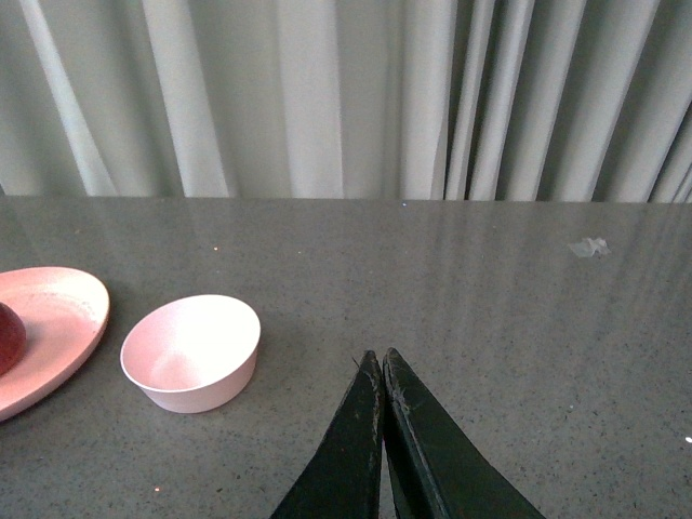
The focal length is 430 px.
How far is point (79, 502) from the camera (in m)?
0.305
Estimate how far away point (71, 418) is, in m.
0.365
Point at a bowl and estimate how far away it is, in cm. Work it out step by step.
Location: (193, 353)
Edge pixels: (149, 397), (244, 302)
Size in the image = sqrt((244 - 149)^2 + (397 - 302)^2) = 134 px
Actual size: about 12.0 cm
Depth = focal length * actual size / size in the image = 430 * 12.0 / 134 = 38.5 cm
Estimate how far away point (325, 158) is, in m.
0.694
